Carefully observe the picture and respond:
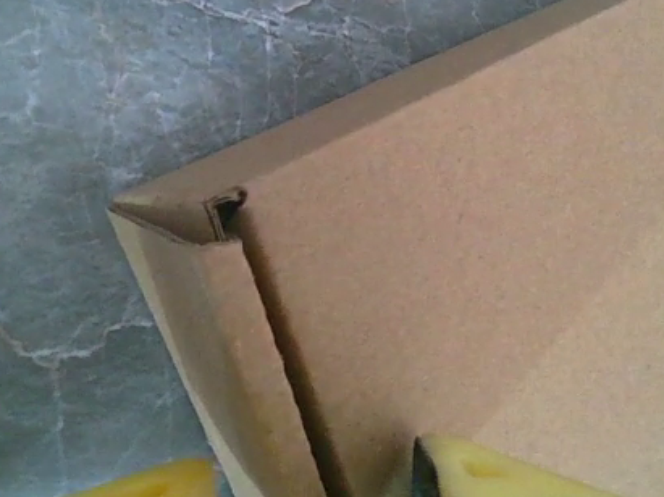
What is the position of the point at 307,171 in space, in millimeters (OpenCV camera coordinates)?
(-3, -10, 82)

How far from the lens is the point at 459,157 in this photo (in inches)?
3.81

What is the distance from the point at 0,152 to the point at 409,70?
80mm

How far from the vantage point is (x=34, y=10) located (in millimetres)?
93

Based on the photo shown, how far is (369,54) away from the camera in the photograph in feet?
0.434

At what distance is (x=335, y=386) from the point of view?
0.287ft

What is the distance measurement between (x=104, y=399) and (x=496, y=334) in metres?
0.067

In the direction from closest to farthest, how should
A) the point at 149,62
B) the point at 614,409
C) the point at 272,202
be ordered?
the point at 272,202
the point at 149,62
the point at 614,409

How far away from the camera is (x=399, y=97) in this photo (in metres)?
0.099

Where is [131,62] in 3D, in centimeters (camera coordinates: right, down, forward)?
(-3.3, -3.1, 10.3)

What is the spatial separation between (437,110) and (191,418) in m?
0.071

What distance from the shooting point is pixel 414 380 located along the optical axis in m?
0.096

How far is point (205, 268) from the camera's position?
7.4cm

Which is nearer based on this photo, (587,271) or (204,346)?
(204,346)

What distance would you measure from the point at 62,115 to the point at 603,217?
0.095 meters

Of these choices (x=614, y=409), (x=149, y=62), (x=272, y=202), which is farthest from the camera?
(x=614, y=409)

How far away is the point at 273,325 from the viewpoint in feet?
0.265

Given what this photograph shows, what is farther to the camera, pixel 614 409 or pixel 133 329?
pixel 614 409

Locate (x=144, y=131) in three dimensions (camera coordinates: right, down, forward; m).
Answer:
(-0.032, -0.020, 0.106)

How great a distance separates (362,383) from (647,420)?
0.081 metres

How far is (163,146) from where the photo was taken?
0.356ft

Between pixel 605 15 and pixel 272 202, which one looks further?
pixel 605 15
